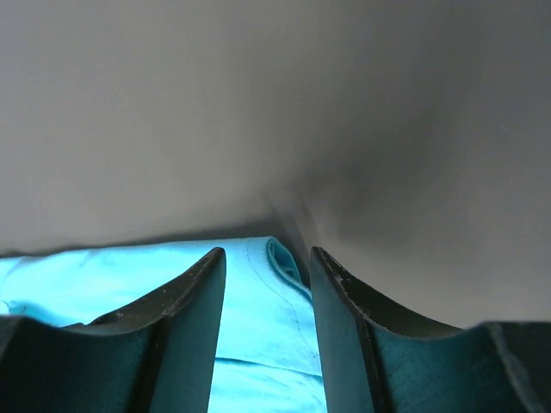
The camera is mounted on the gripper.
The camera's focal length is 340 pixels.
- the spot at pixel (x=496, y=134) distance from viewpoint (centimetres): 11
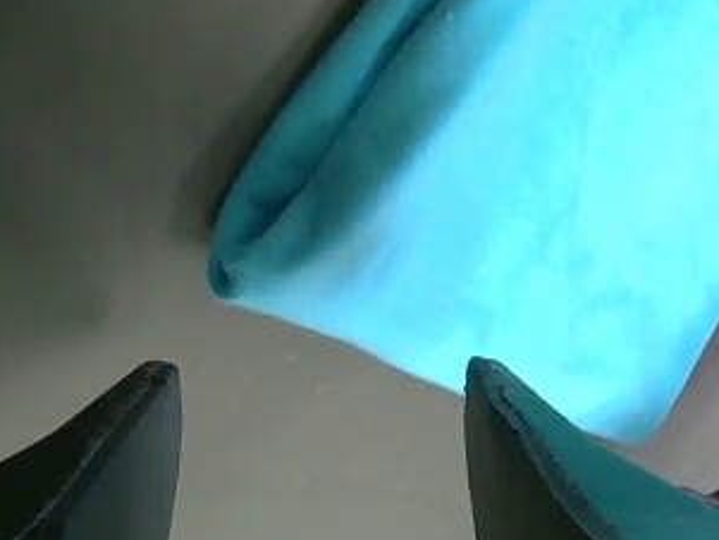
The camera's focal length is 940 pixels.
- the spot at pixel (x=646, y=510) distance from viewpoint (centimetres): 9
